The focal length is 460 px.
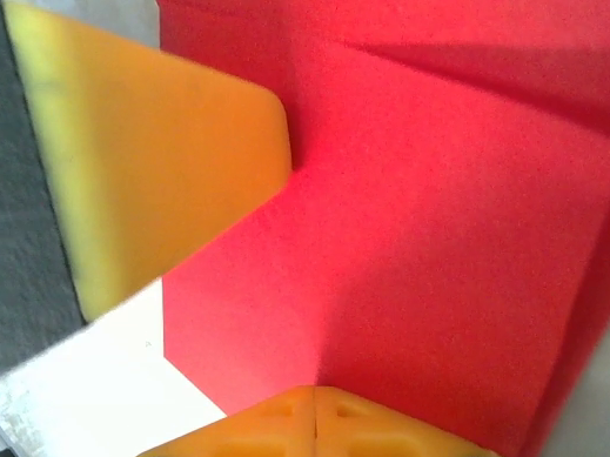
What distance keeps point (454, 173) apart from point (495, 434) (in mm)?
39

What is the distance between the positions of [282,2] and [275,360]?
6.9 cm

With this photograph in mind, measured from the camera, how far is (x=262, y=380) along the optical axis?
104 millimetres

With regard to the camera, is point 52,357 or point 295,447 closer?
point 295,447

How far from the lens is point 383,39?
0.064 m

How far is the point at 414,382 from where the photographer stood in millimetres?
74

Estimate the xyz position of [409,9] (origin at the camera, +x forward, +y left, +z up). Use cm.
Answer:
(6.0, -1.4, 2.9)

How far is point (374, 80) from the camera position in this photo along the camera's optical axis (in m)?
0.067

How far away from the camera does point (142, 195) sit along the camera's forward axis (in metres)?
0.046

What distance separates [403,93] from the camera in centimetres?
6.4

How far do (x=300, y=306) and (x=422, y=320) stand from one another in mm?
27

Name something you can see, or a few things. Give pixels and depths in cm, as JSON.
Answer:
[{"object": "paper", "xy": [457, 219], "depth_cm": 6.3}]

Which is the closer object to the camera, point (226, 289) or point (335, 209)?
point (335, 209)

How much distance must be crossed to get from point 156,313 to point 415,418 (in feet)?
0.273

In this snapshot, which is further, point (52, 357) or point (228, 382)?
point (52, 357)

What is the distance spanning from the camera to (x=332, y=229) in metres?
0.079

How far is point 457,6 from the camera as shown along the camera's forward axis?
2.21 inches

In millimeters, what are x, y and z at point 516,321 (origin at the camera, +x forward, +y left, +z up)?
(60, -28, -12)
